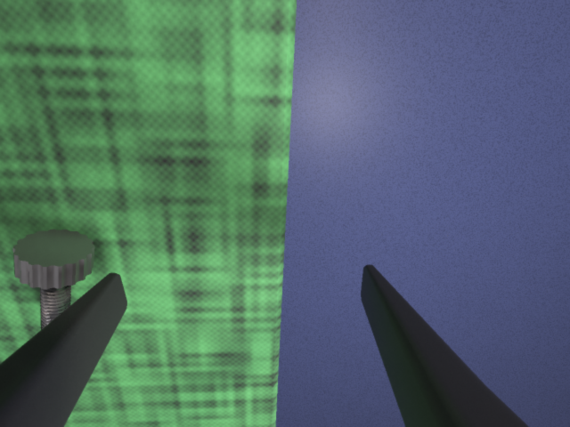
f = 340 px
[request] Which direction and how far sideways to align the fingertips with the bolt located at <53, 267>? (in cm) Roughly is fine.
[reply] About 5cm left, I think.
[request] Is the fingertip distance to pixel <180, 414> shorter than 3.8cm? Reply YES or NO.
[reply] NO
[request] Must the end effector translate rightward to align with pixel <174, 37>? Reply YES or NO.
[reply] NO
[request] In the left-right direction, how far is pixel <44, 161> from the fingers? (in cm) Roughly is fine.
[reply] 5cm left, roughly.
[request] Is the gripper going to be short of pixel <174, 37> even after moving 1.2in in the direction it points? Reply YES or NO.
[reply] NO
